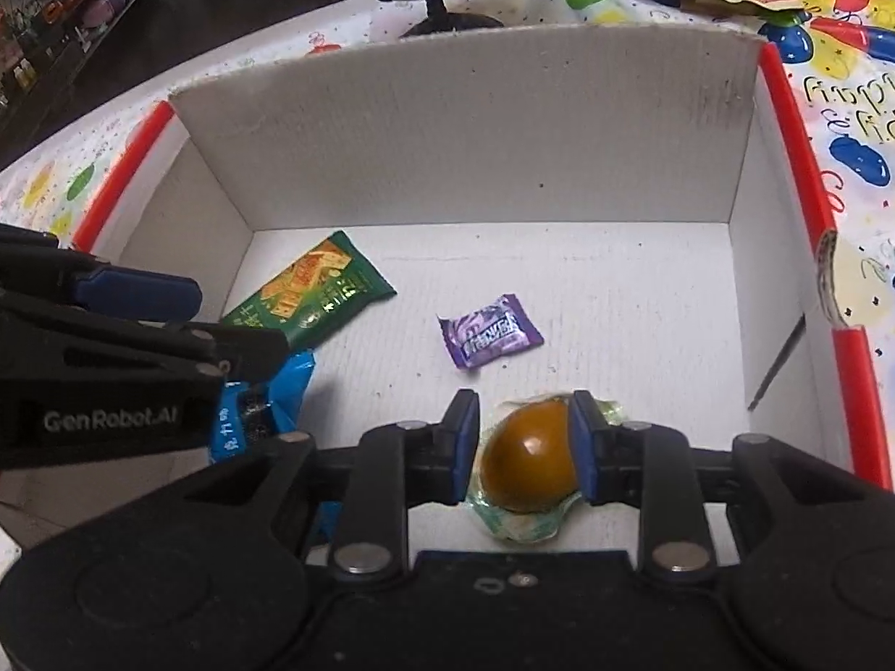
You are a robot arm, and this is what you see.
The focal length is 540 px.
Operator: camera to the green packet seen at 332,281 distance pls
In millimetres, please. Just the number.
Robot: 256
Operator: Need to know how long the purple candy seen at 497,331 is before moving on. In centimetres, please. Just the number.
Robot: 3.8
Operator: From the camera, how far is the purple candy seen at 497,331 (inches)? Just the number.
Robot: 9.3
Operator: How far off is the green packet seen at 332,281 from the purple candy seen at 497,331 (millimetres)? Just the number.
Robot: 88
